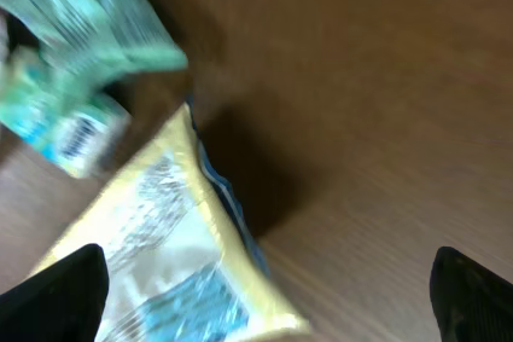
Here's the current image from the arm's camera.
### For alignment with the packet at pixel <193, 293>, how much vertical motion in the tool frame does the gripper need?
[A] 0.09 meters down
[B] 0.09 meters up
A

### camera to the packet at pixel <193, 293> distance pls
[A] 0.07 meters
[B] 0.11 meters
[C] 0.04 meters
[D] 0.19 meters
D

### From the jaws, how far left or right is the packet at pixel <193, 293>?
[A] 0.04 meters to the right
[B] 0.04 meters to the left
B

